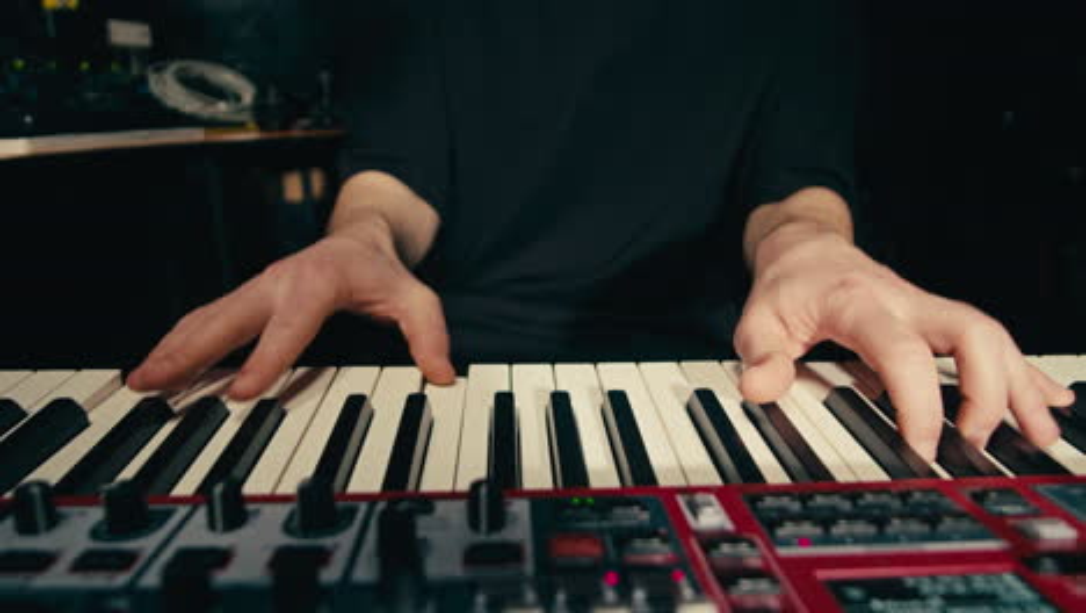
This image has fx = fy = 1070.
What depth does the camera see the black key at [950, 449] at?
0.442 m.
